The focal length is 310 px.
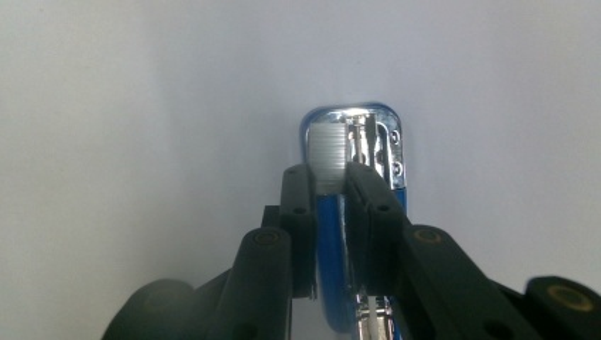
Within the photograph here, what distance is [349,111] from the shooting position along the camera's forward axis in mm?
167

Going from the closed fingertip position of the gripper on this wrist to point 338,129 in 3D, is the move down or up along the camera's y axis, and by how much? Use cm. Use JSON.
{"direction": "up", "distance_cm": 2.0}

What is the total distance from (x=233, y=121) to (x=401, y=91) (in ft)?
0.329

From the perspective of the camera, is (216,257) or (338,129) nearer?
(338,129)

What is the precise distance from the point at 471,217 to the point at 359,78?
106 millimetres

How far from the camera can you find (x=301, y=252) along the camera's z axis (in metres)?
0.074

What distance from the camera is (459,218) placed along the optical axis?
0.599 ft

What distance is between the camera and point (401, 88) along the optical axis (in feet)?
0.584

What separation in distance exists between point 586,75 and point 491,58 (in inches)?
2.11

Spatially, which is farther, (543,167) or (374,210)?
(543,167)

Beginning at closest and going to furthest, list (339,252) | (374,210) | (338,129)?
(374,210), (338,129), (339,252)

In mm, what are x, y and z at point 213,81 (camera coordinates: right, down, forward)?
(-51, -52, 182)

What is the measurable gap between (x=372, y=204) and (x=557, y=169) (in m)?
0.166

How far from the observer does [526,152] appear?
0.178 meters

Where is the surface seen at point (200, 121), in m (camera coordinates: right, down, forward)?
(-0.059, -0.029, 0.184)

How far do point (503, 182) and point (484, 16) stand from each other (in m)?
0.096

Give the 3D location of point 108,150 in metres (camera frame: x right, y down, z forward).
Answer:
(-0.117, -0.011, 0.187)

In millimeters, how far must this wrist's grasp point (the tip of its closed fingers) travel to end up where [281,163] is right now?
75

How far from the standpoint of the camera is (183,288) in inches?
2.30

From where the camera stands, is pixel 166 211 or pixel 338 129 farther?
pixel 166 211

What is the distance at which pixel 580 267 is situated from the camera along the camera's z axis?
18.2 cm

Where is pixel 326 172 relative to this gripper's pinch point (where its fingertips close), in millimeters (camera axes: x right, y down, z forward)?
(0, -6, -7)

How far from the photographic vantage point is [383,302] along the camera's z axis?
155 mm

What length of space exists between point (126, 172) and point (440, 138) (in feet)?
0.620

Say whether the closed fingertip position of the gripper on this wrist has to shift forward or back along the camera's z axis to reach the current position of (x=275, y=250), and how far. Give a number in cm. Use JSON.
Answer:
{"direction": "back", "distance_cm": 4.8}

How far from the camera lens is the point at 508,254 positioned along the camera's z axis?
18.3cm

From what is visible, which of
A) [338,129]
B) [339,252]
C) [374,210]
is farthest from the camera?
[339,252]
